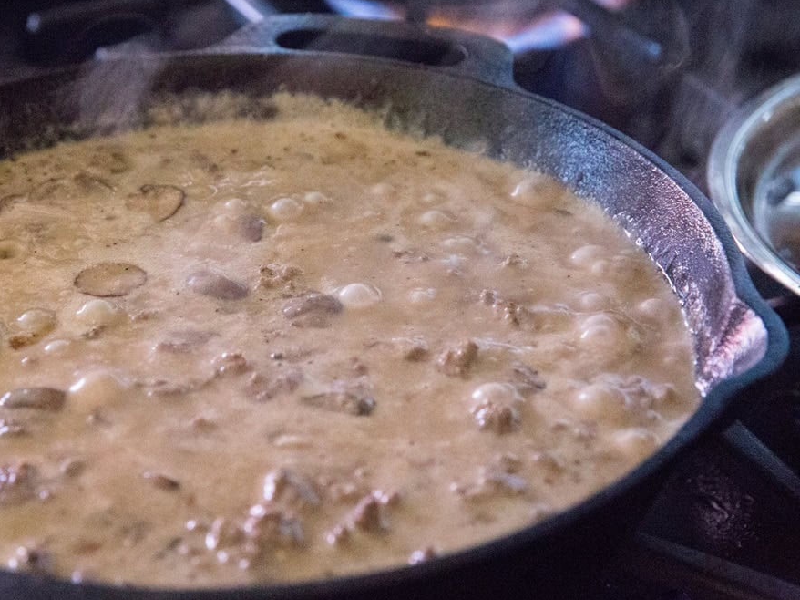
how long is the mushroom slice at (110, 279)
22mm
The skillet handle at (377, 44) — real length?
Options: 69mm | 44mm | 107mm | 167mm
107mm
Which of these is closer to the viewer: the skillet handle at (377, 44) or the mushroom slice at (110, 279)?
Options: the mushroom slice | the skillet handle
the mushroom slice
